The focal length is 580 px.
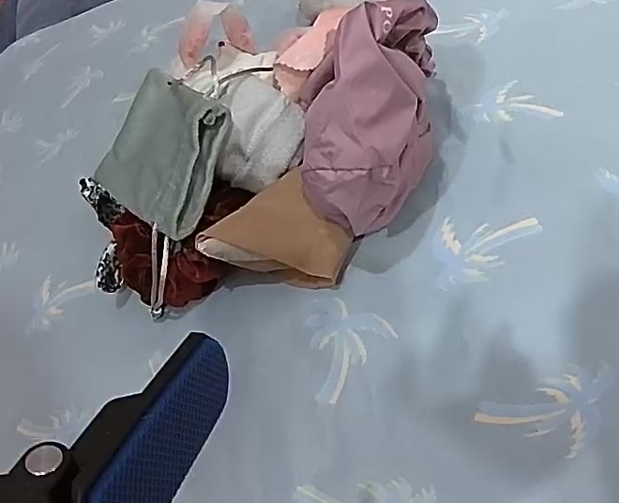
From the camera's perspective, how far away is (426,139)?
0.28 meters

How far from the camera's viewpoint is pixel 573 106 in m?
0.29

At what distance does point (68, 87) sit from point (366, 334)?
0.37 m

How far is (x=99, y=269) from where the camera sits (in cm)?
29.7

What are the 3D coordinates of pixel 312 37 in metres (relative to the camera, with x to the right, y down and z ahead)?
(-0.001, -0.112, 0.292)

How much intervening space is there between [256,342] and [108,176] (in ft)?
0.42

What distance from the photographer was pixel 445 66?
33.5 cm

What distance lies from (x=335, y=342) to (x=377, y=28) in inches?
5.34

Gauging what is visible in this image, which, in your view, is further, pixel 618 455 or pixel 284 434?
pixel 284 434

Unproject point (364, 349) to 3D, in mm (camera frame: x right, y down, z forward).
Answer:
(23, 43, 251)

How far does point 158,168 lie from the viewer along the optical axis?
0.940 feet

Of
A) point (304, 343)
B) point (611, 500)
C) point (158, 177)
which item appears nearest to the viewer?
point (611, 500)

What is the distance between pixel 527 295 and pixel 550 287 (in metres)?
0.01

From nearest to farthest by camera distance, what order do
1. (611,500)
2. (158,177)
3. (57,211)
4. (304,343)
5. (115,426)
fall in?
1. (115,426)
2. (611,500)
3. (304,343)
4. (158,177)
5. (57,211)

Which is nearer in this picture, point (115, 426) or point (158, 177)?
point (115, 426)

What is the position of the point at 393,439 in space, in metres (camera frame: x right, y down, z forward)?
(0.031, 0.077, 0.225)

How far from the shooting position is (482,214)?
26.9cm

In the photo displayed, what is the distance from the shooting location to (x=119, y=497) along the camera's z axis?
0.266 feet

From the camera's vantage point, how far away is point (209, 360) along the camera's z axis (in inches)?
4.48

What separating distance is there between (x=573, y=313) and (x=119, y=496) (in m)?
0.20

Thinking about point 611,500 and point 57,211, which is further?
point 57,211

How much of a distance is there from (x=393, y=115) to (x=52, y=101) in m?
0.37

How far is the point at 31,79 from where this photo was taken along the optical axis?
1.695 ft
